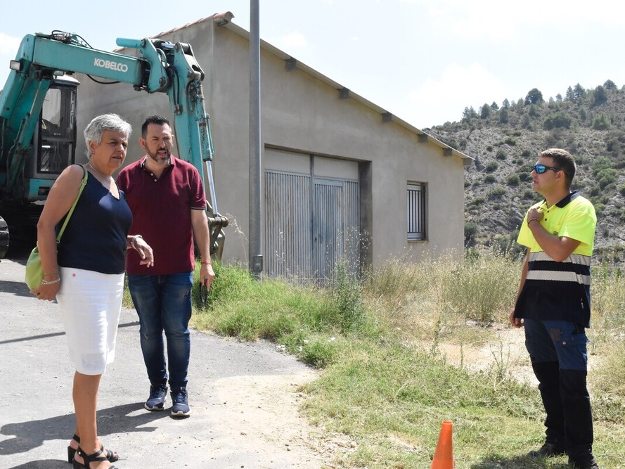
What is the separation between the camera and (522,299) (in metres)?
4.31

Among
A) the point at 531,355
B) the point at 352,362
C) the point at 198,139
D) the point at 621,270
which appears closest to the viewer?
the point at 531,355

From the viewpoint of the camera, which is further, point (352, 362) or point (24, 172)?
point (24, 172)

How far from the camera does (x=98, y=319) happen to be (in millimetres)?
3504

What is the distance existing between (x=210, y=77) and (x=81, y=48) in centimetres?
228

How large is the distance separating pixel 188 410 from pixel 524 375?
3.49m

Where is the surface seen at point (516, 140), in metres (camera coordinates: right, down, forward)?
(14.86, -6.86, 46.85)

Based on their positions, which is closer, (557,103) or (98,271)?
(98,271)

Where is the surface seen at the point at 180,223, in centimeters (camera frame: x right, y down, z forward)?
(-95, -8, 470)

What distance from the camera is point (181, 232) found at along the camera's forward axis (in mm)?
4699

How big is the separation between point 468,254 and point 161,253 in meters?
10.6

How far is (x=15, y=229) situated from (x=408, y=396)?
10833 mm

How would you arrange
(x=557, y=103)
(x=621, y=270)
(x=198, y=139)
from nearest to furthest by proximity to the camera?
1. (x=198, y=139)
2. (x=621, y=270)
3. (x=557, y=103)

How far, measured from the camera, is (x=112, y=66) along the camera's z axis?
33.0 feet

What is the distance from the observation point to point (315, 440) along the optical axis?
4512 millimetres

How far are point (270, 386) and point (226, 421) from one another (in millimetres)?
1094

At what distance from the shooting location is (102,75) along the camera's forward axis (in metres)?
10.1

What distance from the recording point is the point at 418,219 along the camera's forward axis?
1761cm

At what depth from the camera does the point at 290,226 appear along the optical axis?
13.4m

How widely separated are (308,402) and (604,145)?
43.4 m

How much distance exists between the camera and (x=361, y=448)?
14.1ft

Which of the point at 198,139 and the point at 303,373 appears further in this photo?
the point at 198,139

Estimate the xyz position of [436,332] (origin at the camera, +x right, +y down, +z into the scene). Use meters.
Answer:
(1.36, 1.07, 7.09)
